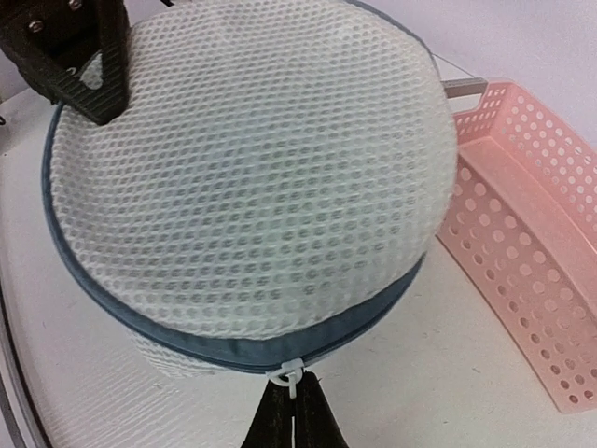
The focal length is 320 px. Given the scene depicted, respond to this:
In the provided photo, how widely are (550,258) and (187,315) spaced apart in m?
0.190

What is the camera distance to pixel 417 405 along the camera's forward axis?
0.553ft

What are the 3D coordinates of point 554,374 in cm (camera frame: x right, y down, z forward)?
(18.6, 10.6, 15.7)

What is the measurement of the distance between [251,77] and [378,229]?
0.078m

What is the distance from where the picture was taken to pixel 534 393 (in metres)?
0.167

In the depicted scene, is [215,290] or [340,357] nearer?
[215,290]

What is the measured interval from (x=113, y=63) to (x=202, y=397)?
181 mm

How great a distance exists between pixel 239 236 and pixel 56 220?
6.4cm

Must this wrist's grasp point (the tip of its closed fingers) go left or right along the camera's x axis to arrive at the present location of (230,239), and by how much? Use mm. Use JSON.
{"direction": "left", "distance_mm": 19}

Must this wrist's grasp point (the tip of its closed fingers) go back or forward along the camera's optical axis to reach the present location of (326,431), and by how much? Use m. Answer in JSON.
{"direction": "back", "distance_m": 0.032}

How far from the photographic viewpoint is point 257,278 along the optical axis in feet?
0.283

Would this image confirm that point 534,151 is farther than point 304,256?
Yes

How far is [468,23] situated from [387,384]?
24.63 inches

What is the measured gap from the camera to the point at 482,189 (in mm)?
182

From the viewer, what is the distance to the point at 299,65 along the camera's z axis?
0.121m

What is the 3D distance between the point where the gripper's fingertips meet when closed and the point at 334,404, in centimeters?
9.6

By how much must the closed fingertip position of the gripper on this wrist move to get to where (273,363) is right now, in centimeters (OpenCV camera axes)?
(-0.5, -1.6, -1.7)

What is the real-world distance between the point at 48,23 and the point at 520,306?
0.316m

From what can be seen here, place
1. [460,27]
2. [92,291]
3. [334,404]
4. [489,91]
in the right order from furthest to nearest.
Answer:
1. [460,27]
2. [489,91]
3. [334,404]
4. [92,291]

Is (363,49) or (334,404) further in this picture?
(334,404)

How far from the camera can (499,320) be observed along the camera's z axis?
203mm

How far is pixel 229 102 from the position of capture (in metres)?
0.116

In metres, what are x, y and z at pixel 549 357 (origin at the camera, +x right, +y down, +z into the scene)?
(0.179, 0.093, 0.160)

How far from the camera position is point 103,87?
0.107 m

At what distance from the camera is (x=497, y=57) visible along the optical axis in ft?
1.504

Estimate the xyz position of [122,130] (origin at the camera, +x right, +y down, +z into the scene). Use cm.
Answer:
(-6.7, -3.7, 11.0)

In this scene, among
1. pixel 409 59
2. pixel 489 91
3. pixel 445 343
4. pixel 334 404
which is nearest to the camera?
pixel 409 59
